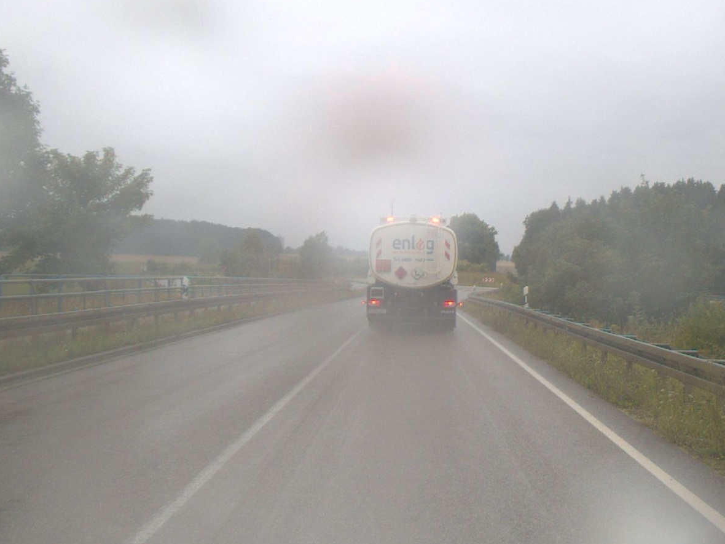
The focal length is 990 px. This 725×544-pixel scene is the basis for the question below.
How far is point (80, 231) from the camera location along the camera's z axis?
122 feet

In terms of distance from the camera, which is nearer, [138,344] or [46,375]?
[46,375]

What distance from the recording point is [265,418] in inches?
415

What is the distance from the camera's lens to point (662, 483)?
7.30 meters

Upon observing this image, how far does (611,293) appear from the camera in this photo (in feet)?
109

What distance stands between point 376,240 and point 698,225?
39.7ft

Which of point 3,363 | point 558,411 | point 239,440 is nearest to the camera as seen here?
point 239,440

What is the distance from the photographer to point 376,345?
26270mm

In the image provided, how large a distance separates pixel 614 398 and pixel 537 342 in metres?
10.4

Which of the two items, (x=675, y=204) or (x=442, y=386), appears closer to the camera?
(x=442, y=386)

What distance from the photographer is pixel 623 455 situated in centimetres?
843

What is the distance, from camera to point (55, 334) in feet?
58.4

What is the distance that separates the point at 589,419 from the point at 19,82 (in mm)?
22320

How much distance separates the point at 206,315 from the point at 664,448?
70.1ft

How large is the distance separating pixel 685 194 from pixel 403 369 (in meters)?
12.1

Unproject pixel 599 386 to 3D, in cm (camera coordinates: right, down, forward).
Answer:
(330, 153, 1364)

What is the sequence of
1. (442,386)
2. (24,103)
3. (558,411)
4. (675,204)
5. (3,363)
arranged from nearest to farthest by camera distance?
1. (558,411)
2. (3,363)
3. (442,386)
4. (24,103)
5. (675,204)

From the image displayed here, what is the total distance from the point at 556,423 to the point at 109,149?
3061cm

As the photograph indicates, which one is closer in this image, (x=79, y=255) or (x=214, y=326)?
(x=214, y=326)

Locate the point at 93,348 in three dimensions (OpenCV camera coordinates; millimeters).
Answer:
(-4754, 1295, 18061)

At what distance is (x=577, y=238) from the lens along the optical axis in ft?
161

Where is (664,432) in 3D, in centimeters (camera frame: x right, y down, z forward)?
(293, 149, 944)

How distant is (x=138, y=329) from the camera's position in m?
21.2
